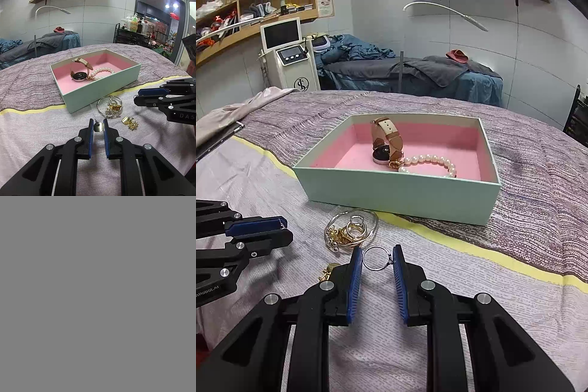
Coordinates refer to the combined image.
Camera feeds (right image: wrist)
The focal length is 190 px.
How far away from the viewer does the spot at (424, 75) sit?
743 mm
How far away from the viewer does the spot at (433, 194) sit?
147 mm
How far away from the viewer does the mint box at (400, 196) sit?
160 mm
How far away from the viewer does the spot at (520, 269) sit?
120 mm
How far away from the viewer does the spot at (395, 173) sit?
144 mm
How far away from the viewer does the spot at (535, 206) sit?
162 mm
